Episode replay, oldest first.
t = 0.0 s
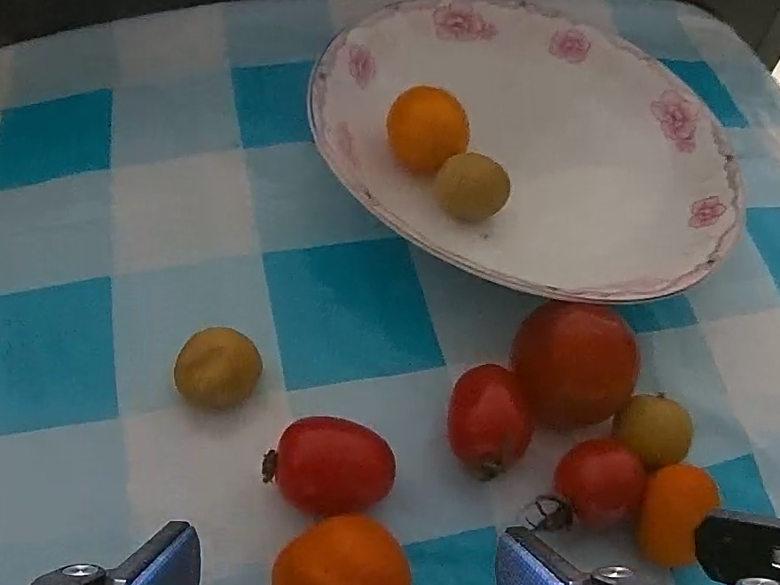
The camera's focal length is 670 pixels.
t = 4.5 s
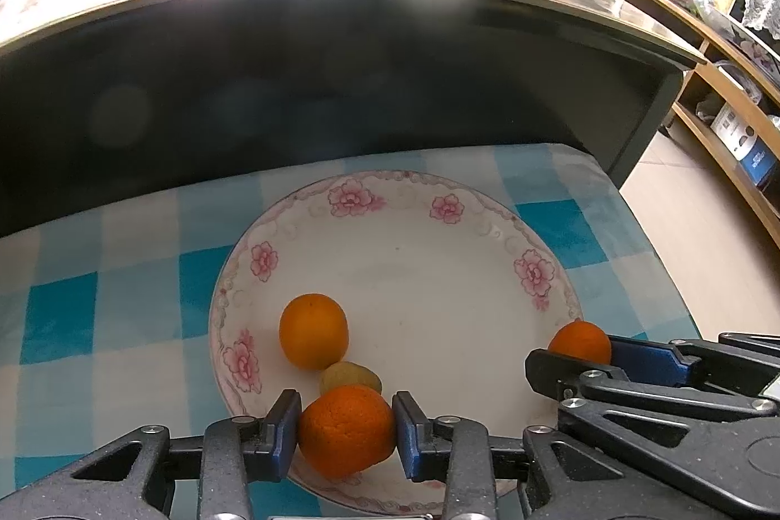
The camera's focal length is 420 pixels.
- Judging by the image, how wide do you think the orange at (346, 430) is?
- 33 millimetres
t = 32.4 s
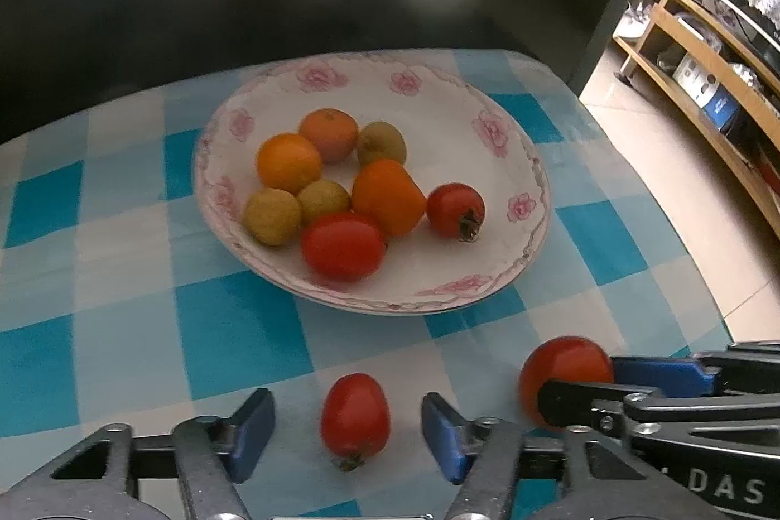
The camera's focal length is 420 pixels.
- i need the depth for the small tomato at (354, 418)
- 150 millimetres
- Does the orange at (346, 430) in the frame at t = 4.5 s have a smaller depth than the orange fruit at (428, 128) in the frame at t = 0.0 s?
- yes
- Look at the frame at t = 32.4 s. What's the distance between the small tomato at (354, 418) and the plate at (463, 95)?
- 205 millimetres
